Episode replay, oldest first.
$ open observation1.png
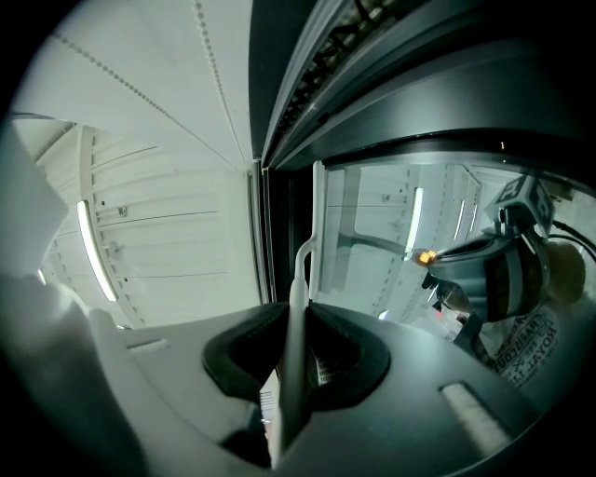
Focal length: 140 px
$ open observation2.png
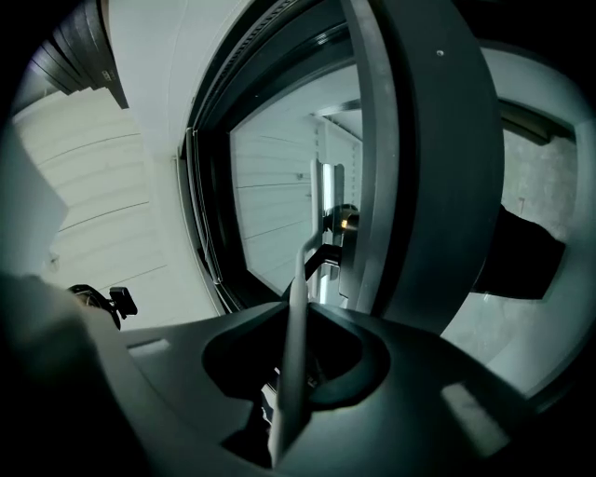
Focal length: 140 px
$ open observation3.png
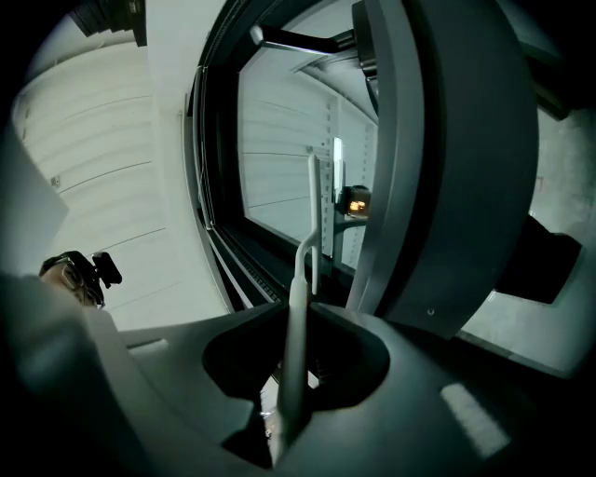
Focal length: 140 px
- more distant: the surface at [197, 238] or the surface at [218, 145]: The surface at [197, 238].
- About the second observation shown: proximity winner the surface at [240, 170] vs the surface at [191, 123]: The surface at [191, 123].
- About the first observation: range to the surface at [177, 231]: 121.9 centimetres.
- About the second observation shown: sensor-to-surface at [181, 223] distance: 109.1 centimetres.
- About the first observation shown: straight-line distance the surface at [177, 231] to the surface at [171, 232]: 7.2 centimetres.
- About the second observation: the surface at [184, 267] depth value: 126.4 centimetres.
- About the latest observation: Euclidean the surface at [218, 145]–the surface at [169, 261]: 153.0 centimetres.
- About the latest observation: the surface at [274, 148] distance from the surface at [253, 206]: 85.0 centimetres.
